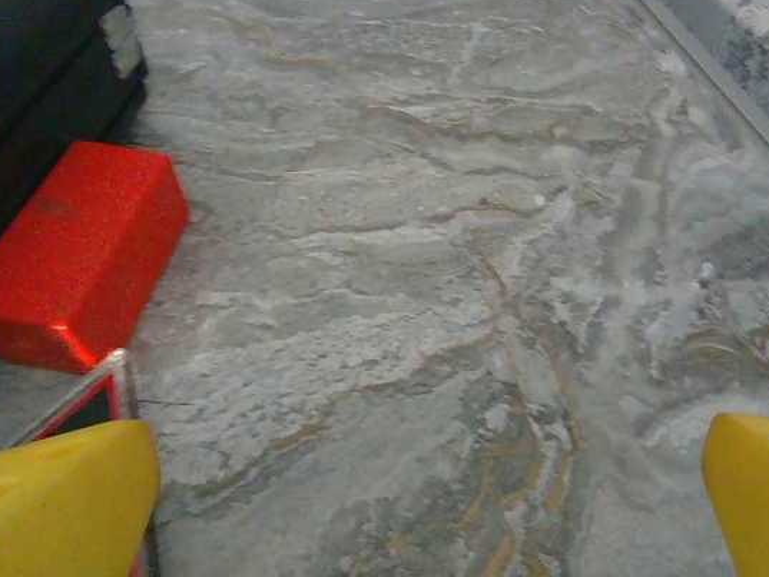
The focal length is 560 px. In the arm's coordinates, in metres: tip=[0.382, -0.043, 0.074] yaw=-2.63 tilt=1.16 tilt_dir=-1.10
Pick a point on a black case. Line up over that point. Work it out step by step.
Black case: pixel (56, 68)
Going straight down, the gripper lands at: (412, 530)
Error right in the image ≈ -0.105 m
Error up in the image ≈ 0.105 m
Image right, in the arm's axes = (cos(yaw), sin(yaw)) = (cos(-2.63), sin(-2.63)) = (-0.872, -0.490)
Image up, in the arm's axes = (-sin(yaw), cos(yaw)) = (0.490, -0.872)
Move = error right * image right + error up * image up = -0.105 * (-0.872, -0.490) + 0.105 * (0.490, -0.872) = (0.143, -0.040) m
Goal = tip + move = (0.382, -0.043) + (0.143, -0.040) = (0.525, -0.083) m
Distance to move = sqrt(0.143^2 + (-0.040)^2) = 0.148 m
Lined up before the move (within 0.02 m)? 0.148 >= 0.02, so no
